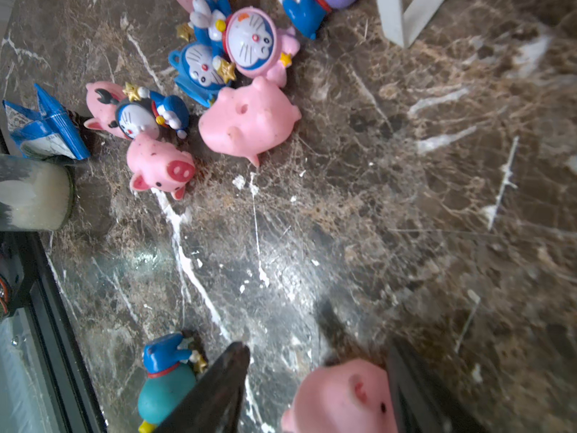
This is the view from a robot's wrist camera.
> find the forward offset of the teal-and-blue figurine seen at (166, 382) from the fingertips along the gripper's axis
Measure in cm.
2.1 cm
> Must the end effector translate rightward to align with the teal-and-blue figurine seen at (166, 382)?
no
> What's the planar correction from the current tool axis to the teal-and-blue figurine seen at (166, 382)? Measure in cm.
8.9 cm to the left and 5.5 cm down
